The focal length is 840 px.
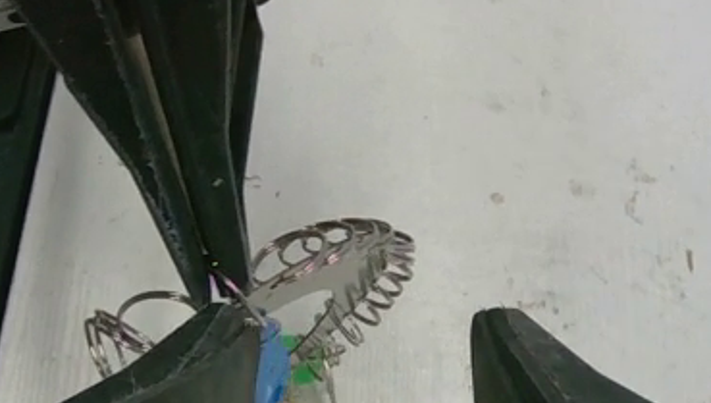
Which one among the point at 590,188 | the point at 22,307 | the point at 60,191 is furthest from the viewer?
the point at 590,188

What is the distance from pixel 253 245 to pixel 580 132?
197mm

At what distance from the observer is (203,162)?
18.6 centimetres

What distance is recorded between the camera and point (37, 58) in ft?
1.492

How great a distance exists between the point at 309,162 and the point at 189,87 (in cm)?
26.9

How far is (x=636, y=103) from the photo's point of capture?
19.24 inches

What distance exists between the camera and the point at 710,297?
43.9cm

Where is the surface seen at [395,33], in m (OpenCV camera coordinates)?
(0.024, -0.098, 0.491)

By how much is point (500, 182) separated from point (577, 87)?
8.3 centimetres

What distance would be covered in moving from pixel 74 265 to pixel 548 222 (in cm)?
24.4

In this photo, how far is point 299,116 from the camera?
459 mm

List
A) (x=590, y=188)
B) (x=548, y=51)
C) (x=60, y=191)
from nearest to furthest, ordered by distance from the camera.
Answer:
(x=60, y=191) → (x=590, y=188) → (x=548, y=51)

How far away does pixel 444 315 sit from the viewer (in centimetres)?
41.8

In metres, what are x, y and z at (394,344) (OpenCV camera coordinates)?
(0.019, 0.070, 0.409)

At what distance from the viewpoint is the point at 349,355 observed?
15.92 inches

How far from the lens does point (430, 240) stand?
43.5cm

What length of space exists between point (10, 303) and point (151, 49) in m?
0.264

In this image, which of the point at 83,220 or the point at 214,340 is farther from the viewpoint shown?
the point at 83,220

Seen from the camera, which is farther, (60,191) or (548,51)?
(548,51)

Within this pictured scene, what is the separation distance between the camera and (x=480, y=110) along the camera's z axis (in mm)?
474

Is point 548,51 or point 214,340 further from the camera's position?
point 548,51

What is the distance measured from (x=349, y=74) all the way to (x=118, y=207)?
0.482 ft

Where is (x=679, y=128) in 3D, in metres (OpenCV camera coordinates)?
(0.189, -0.043, 0.485)
